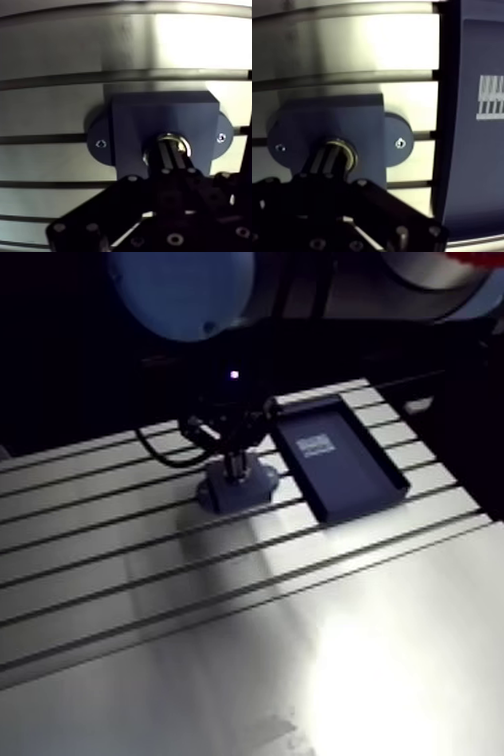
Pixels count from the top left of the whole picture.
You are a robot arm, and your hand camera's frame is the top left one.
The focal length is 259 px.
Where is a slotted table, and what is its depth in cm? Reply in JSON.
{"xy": [39, 100], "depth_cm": 19.3}
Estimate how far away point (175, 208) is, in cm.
10.0
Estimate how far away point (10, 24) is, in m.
0.167
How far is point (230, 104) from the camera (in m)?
0.195
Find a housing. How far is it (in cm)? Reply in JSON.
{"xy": [163, 114], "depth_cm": 17.2}
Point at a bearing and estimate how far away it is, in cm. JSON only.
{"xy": [181, 142], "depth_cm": 17.6}
